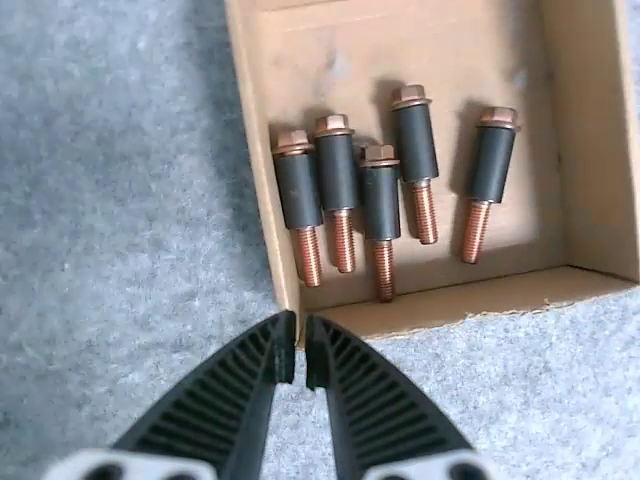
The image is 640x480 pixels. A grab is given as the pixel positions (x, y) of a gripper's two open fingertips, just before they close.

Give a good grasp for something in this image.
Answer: [[452, 158], [518, 162]]

